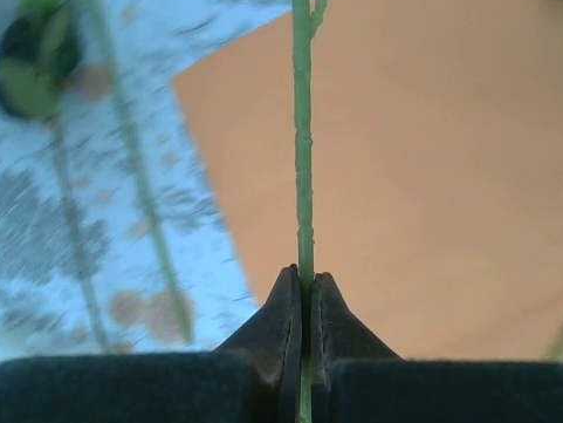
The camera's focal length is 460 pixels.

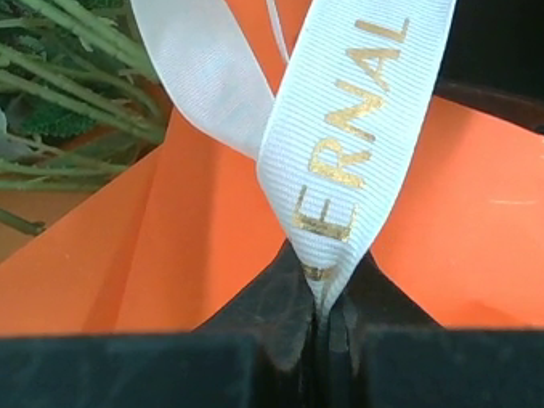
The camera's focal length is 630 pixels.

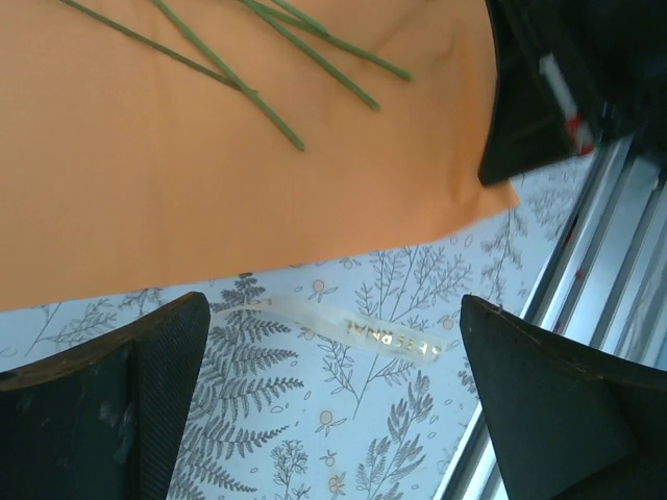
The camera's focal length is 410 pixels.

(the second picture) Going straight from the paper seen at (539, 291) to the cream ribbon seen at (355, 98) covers 161 millimetres.
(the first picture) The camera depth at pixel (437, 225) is 324 millimetres.
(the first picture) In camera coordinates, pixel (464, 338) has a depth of 310 millimetres.
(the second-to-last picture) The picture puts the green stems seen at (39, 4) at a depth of 195 millimetres.
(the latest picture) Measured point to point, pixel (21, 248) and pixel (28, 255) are 7 millimetres apart.
